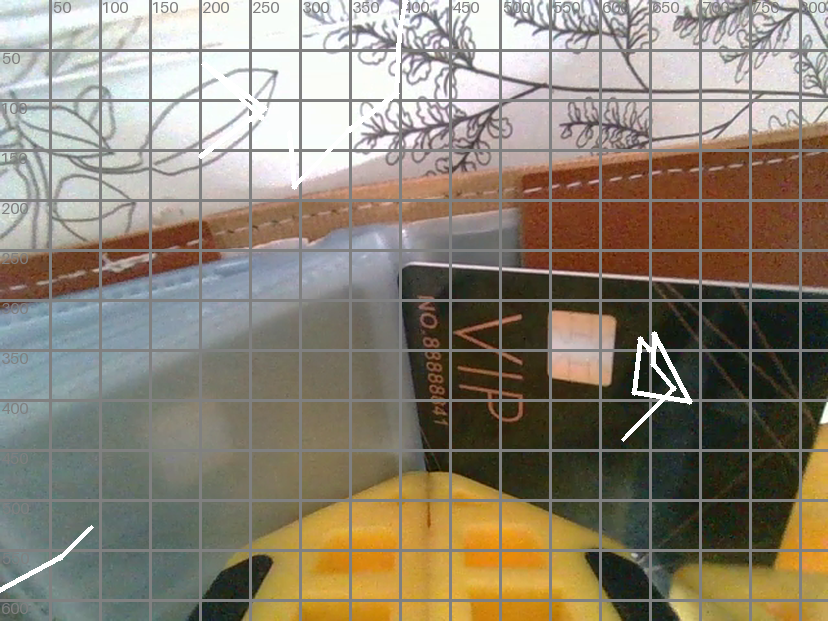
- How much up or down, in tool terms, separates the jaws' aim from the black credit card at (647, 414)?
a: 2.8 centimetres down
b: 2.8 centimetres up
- b
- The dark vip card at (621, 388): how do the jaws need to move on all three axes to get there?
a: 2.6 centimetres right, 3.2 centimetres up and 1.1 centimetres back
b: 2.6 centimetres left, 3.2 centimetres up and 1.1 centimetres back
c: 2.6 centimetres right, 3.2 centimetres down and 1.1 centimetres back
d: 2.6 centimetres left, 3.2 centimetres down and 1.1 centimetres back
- a
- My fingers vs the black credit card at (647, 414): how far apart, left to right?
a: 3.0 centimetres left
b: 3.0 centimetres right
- b
